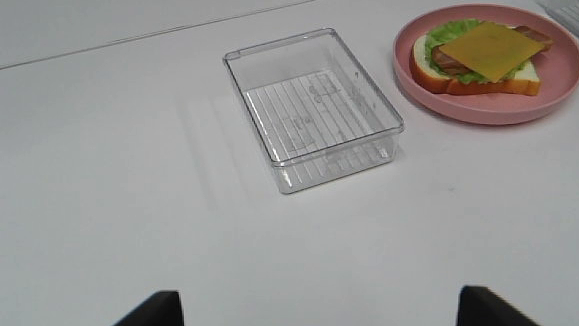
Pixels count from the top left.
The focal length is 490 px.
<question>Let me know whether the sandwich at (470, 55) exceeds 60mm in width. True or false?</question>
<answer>true</answer>
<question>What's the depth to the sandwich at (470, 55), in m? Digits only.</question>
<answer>0.553</answer>
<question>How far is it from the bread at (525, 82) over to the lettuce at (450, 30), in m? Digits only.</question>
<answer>0.114</answer>
